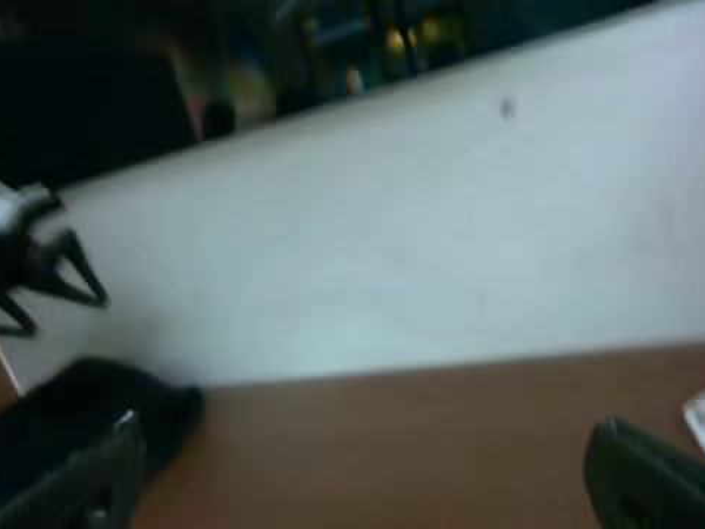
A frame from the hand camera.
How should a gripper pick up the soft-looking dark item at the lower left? Pinch a raised part and lift slowly
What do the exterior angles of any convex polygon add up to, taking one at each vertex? They always add up to 360 degrees.
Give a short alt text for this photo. Blurry robot-camera view of a workspace
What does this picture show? It is a blurry, tilted view of a brown surface with a pale wall or panel behind it, a dark rumpled-looking item at the lower left, and a dim background above.
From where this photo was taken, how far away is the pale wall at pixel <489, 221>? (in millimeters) 612 millimeters or so.
